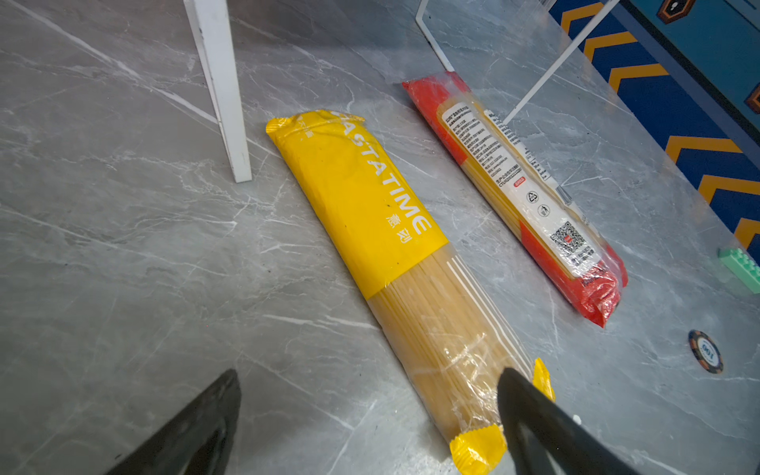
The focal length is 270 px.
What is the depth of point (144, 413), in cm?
14.0
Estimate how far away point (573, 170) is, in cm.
35.3
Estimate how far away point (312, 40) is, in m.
0.301
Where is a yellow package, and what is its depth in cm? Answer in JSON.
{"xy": [455, 343], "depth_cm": 17.3}
